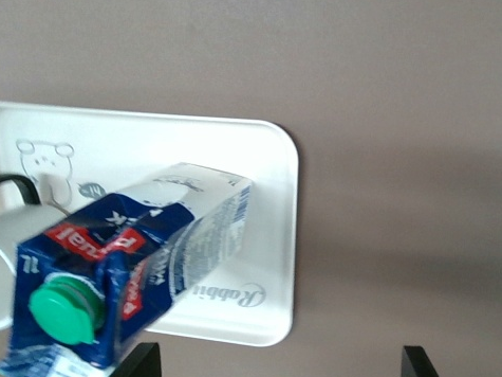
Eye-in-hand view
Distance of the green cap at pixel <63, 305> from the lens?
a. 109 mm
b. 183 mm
b
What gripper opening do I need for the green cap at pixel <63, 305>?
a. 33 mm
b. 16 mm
a
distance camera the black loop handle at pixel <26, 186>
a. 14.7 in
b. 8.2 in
a
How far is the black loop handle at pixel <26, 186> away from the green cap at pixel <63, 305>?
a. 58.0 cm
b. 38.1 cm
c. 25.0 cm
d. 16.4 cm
c
